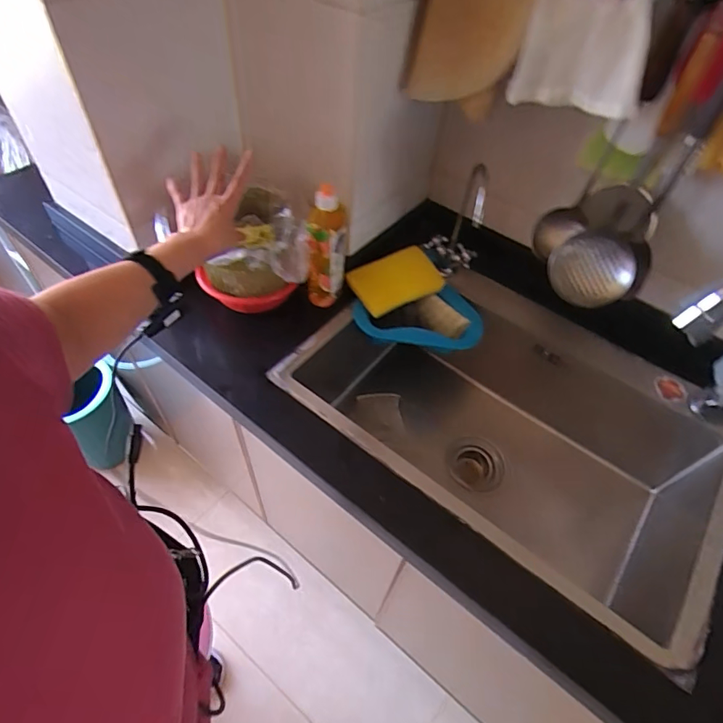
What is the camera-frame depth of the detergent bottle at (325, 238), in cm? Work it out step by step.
Opposite edges: (326, 184), (326, 308)
Physical size across the line of sight ~ 20.6 cm
Size in the image = 308 - 184 = 124 px
Focal length ~ 460 px
Distance from the camera = focal length * physical size / size in the image = 460 * 20.6 / 124 = 76.4 cm
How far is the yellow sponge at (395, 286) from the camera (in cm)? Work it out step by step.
Opposite edges: (357, 298), (433, 264)
Physical size across the line of sight ~ 15.0 cm
Size in the image = sqrt((433 - 357)**2 + (298 - 264)**2) = 83 px
Distance from the camera = focal length * physical size / size in the image = 460 * 15.0 / 83 = 83.1 cm
